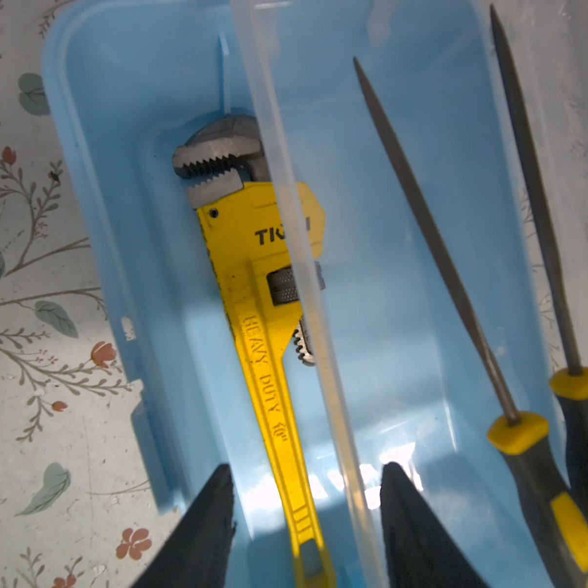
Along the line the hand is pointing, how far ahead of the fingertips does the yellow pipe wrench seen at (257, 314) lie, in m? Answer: 0.079 metres or so.
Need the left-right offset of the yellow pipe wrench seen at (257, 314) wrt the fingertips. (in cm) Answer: Should be 2.2 centimetres left.
